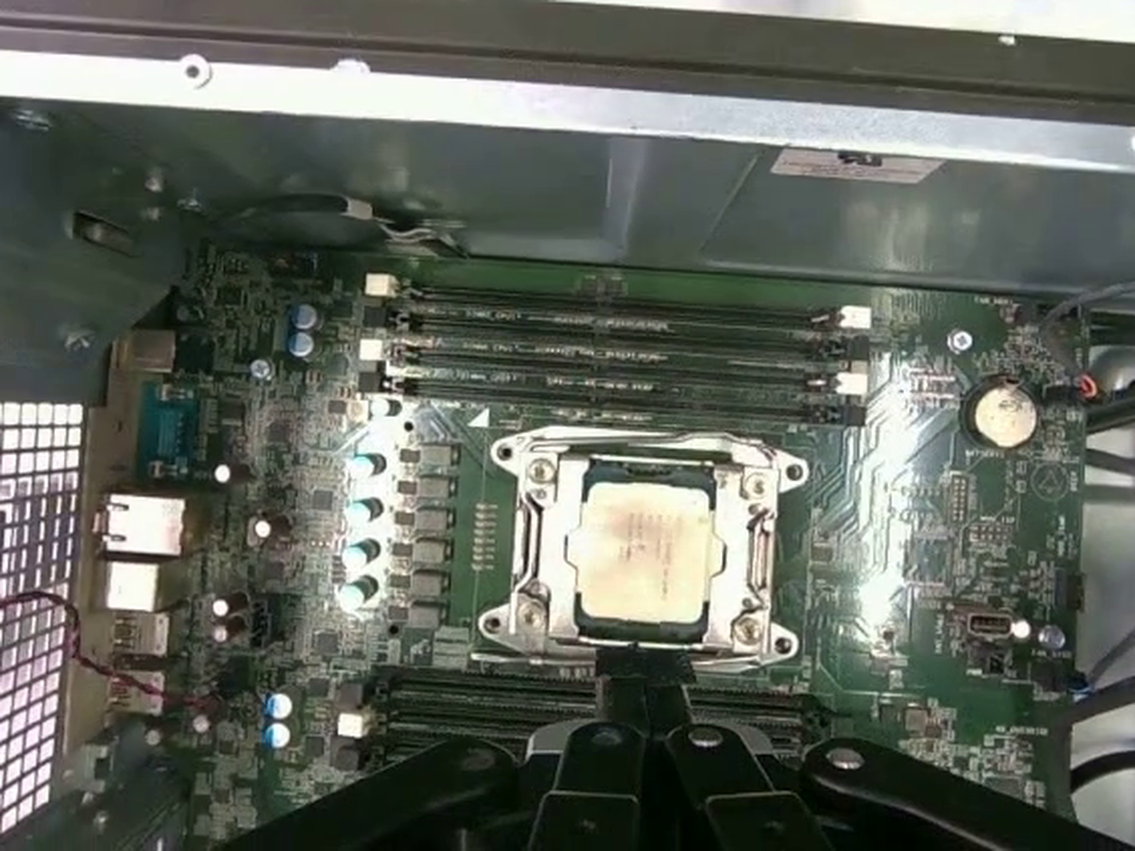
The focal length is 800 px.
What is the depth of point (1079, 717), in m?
0.240
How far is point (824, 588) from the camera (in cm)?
26.3
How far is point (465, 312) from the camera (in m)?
0.266
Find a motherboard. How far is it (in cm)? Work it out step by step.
Pixel: (427, 479)
Edge pixels: (107, 545), (1077, 558)
Size in the image = sqrt((1077 - 107)^2 + (558 - 545)^2) = 970 px
Physical size: about 30.8 cm
Depth = focal length * physical size / size in the image = 800 * 30.8 / 970 = 25.4 cm
